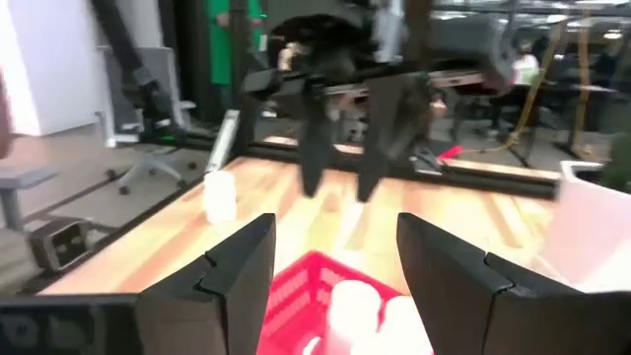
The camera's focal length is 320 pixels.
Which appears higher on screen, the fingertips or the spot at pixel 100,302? the fingertips
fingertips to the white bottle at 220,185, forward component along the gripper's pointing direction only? around 32.4 cm
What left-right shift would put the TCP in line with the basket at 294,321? 2.9 cm to the left
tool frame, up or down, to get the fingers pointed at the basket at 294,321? down
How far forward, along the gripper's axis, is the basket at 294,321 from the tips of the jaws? around 14.1 cm
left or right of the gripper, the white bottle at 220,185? left
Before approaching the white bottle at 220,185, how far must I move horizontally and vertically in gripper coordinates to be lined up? 14.3 cm to the left / 11.7 cm down
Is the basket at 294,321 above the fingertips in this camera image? no
